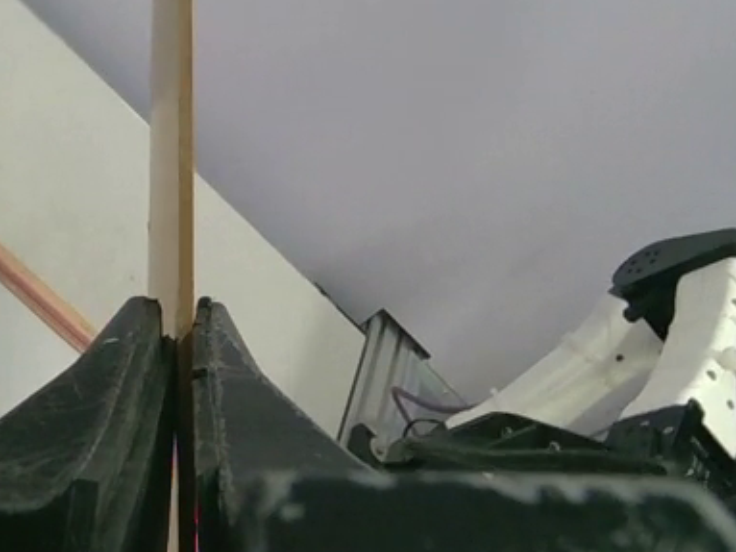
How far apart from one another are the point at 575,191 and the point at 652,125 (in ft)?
0.344

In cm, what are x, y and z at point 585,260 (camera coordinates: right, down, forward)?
(24.5, -2.0, 103.0)

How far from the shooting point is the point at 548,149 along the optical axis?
0.964 m

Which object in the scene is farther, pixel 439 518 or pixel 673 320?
pixel 673 320

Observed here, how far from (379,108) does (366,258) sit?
20.2cm

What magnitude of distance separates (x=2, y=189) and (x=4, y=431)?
0.721m

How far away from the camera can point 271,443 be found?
0.274ft

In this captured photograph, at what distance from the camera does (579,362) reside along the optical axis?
2.543 feet

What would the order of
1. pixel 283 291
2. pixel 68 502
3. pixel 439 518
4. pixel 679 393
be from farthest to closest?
pixel 283 291 → pixel 679 393 → pixel 68 502 → pixel 439 518

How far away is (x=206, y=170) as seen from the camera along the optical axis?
3.410 ft

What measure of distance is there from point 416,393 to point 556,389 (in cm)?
33.1

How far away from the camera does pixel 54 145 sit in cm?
81.6

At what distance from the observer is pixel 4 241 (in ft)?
2.297

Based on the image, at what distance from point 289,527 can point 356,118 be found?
963 mm

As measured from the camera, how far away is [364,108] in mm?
968

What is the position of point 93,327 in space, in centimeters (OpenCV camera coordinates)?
(-24.8, 4.8, 72.8)

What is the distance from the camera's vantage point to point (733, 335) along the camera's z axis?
0.659 meters

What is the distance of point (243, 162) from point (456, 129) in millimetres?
261

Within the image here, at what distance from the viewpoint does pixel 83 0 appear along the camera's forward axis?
37.20 inches

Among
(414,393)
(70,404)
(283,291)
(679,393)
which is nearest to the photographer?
(70,404)

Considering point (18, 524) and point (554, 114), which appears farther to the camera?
point (554, 114)

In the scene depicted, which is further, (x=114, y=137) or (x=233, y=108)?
(x=233, y=108)

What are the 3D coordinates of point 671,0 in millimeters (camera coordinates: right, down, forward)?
(293, -272, 868)
